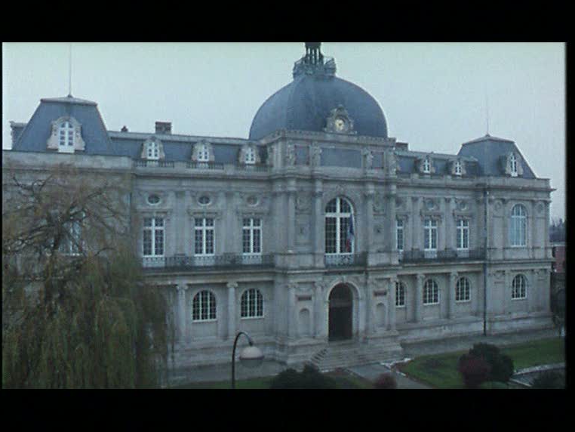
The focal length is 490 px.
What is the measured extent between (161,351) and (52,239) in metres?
5.33

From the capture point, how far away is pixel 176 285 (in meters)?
28.4

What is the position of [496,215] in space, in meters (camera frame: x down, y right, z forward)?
(-0.03, 16.12, 38.06)

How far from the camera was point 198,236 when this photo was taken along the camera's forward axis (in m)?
29.6

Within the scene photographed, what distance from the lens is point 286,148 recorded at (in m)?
29.8

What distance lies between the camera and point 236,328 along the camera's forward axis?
29979mm

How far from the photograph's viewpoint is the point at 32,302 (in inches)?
569

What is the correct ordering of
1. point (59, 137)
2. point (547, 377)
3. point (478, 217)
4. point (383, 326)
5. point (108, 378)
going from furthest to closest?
point (478, 217)
point (383, 326)
point (59, 137)
point (547, 377)
point (108, 378)

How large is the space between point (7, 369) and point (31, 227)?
418 cm

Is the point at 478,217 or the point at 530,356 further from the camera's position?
the point at 478,217

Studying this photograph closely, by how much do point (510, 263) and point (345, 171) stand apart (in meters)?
16.5

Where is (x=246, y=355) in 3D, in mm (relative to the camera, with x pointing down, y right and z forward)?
(3938, -1163, 13944)

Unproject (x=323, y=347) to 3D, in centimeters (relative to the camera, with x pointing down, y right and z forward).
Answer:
(793, 217, 2987)

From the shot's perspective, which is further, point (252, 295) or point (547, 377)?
point (252, 295)

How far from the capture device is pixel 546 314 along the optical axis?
39919 mm

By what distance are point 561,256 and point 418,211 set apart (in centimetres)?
1942

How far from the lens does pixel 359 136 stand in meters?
31.4

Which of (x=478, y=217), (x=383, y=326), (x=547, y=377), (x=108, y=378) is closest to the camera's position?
(x=108, y=378)

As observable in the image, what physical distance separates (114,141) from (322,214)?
1316cm

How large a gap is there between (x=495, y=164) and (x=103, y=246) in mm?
32720

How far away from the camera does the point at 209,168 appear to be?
97.9 feet

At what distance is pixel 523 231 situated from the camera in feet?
129

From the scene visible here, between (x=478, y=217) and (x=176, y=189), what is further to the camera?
(x=478, y=217)
